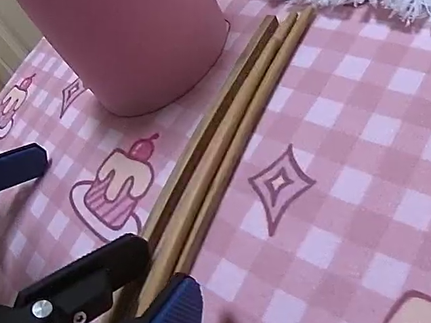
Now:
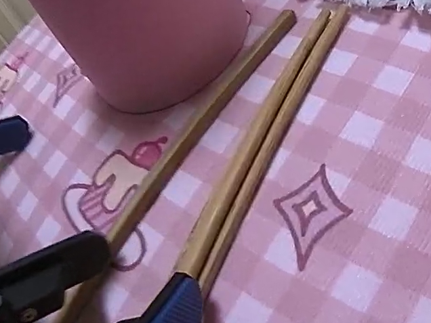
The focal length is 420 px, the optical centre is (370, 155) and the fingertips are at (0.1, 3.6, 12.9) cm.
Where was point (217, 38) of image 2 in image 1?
[198, 45]
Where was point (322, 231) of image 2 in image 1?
[289, 201]
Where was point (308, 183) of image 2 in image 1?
[277, 161]
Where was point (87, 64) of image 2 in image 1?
[89, 77]
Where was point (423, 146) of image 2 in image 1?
[378, 121]
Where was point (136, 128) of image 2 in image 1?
[132, 128]
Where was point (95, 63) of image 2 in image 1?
[96, 75]
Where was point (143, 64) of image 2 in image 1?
[134, 71]
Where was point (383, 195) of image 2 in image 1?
[342, 166]
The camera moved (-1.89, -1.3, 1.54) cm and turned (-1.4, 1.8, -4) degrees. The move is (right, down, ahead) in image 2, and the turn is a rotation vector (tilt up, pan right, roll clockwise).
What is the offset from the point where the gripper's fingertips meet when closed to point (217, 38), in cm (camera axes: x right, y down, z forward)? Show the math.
Same point in image 1: (198, 45)
Lens distortion: too large to triangulate
Depth ~ 15.5 cm
Right of the camera ~ -6.1 cm
Down from the camera ~ -4.7 cm
Offset = (right, down, depth) - fingertips = (-6.1, -4.7, 15.5) - (0.1, 3.6, 12.9) = (-6.2, -8.3, 2.6) cm
Would the fingertips close on that exact spot? no
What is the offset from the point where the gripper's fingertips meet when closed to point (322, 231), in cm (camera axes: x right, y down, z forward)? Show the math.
Same point in image 1: (289, 201)
Lens distortion: small
Corrected for the turn = (289, 201) rotated by (1.4, -1.8, 4) degrees = (273, 185)
Parallax in x = 273 - 322 = -49 px
Pixels from centre = 273 - 370 = -97 px
Depth = (focal length * move right - pixels from centre * move ahead) / parallax = (420 * (-1.89) - (-97) * 1.54) / (-49) = (-793.8 - (-149.38)) / (-49) = -644.42 / (-49) = 13.2 cm
Right of the camera = (x - centre x) * depth / focal length = (322 - 370) * 13.2 / 420 = -1.5 cm
Down from the camera = (y - centre y) * depth / focal length = (231 - 155) * 13.2 / 420 = 2.4 cm
Offset = (right, down, depth) - fingertips = (-1.5, 2.4, 13.2) - (0.1, 3.6, 12.9) = (-1.6, -1.2, 0.3) cm
Would the fingertips close on that exact spot? maybe
